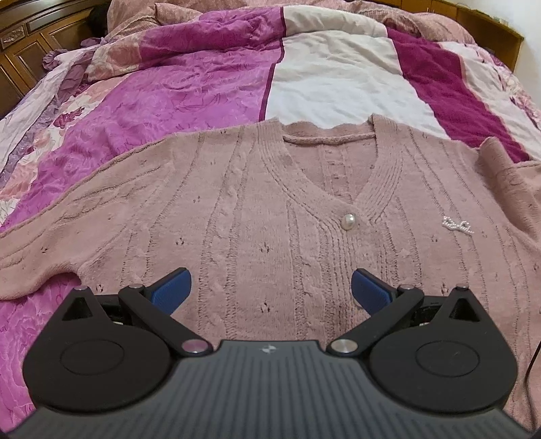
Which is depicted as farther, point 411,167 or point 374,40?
point 374,40

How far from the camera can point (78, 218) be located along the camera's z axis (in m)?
0.222

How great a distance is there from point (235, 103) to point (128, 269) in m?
0.295

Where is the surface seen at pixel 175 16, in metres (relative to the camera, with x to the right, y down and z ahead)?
(-0.329, -0.677, 0.628)

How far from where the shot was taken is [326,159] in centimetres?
27.4

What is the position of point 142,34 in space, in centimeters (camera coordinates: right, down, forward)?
(-35.1, -48.9, 49.8)

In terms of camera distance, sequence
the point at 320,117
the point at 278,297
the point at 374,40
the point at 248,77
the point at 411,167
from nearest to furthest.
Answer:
the point at 278,297
the point at 411,167
the point at 320,117
the point at 248,77
the point at 374,40

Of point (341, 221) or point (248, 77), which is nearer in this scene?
point (341, 221)

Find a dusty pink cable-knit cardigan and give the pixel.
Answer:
(264, 209)

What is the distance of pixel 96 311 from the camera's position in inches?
2.53

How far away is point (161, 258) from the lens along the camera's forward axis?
19.9 centimetres

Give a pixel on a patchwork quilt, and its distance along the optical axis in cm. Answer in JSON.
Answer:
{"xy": [189, 88], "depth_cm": 43.7}

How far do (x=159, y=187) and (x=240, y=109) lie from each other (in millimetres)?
186

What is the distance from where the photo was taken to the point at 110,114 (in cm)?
40.7

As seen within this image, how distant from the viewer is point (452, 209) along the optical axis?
21.3cm

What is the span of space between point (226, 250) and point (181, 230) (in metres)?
0.047

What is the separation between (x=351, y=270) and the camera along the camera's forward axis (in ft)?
0.591

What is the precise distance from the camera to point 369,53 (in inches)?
18.01

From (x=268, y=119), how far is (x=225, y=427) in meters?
0.350
